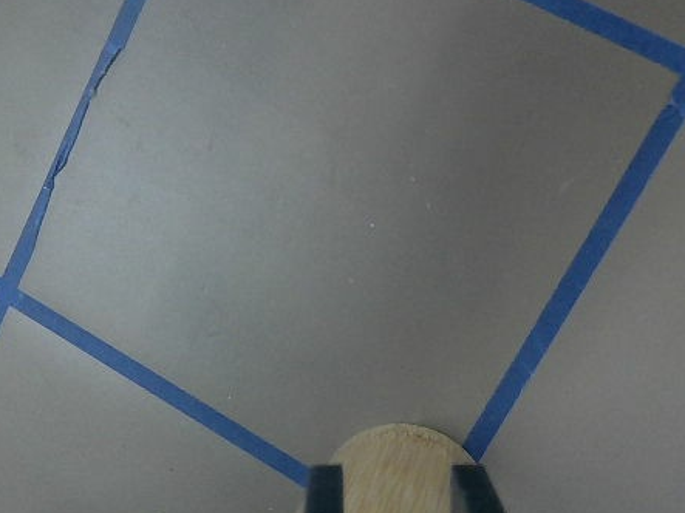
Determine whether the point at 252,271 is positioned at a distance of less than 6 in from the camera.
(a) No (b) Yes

(a) No

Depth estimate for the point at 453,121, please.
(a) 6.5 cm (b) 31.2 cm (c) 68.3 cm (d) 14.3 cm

(b) 31.2 cm

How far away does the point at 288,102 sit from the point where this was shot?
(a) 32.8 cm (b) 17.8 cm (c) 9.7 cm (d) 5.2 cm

(a) 32.8 cm

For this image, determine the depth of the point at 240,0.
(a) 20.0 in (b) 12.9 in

(b) 12.9 in

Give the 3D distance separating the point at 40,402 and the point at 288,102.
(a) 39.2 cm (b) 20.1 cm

(b) 20.1 cm

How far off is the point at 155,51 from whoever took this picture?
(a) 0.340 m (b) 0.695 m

(a) 0.340 m

